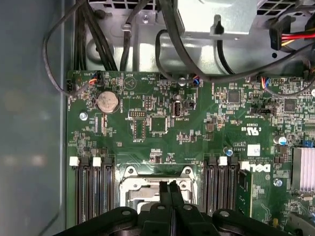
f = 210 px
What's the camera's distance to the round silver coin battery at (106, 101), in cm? approximately 20.1 centimetres
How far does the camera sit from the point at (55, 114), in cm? approximately 18.9 centimetres
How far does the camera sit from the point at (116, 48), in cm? approximately 22.5 centimetres
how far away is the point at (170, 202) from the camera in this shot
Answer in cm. approximately 12.4 centimetres
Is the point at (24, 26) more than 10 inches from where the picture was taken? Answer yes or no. no
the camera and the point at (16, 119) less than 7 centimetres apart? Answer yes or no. no
